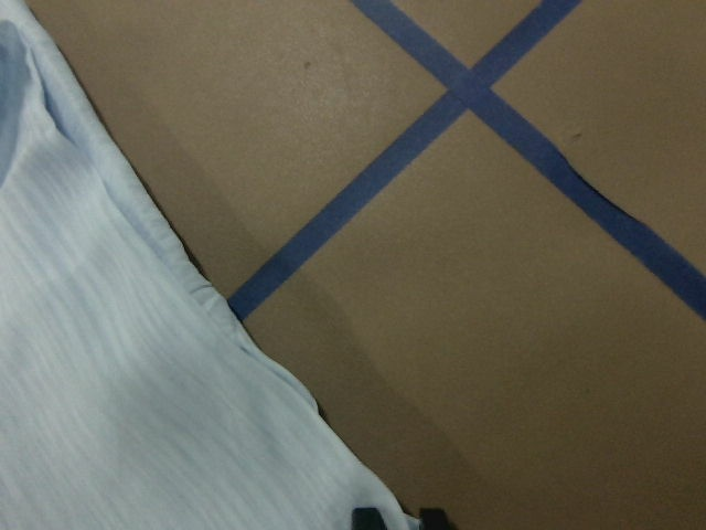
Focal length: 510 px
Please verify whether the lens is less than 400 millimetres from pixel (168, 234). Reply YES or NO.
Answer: YES
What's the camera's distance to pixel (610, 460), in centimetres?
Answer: Somewhere near 15.0 centimetres.
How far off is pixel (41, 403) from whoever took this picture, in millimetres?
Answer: Estimated at 183 millimetres.
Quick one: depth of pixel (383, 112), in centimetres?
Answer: Close to 18.4 centimetres.
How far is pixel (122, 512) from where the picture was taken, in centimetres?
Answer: It's 17.2 centimetres away.
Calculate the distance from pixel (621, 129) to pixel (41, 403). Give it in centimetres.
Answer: Straight line: 22.1 centimetres.
